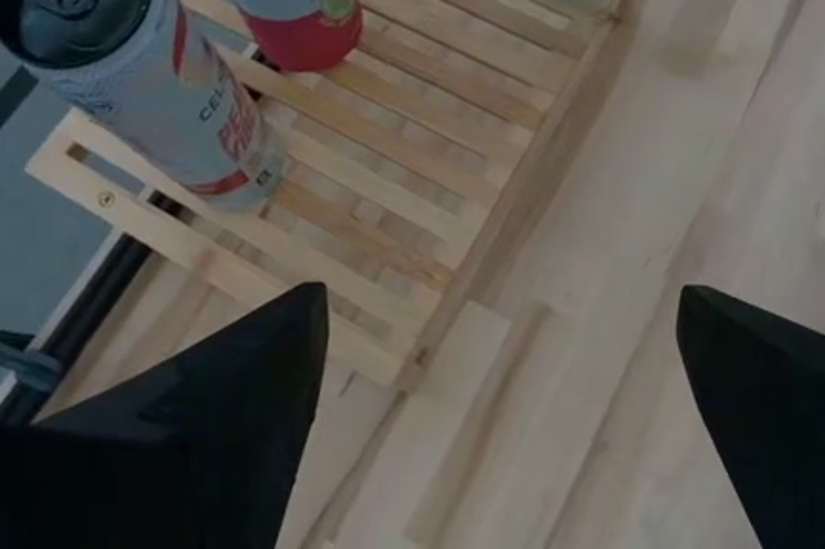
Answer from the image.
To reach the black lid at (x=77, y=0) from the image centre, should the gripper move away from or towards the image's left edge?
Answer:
towards
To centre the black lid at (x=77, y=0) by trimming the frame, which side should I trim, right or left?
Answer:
right
